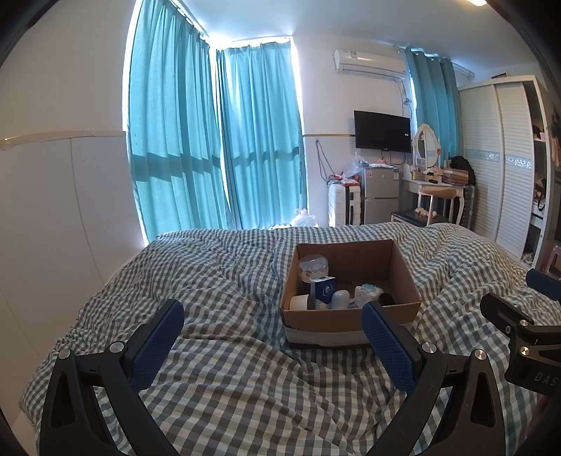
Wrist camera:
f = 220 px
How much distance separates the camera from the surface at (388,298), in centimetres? 35.1
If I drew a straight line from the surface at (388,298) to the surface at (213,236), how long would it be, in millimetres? 647
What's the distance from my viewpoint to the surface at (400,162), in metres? 2.101
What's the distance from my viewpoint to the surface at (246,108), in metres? 2.135
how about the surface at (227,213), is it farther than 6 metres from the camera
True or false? False
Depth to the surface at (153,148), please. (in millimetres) 1060
